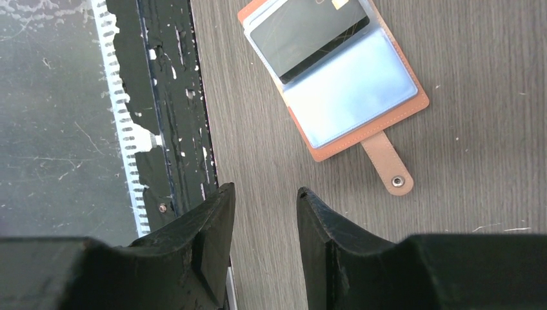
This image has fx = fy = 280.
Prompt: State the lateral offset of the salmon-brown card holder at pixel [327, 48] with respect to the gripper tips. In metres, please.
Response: Right by 0.051 metres.

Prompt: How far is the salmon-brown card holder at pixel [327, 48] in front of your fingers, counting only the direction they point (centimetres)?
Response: Approximately 13.5 centimetres.

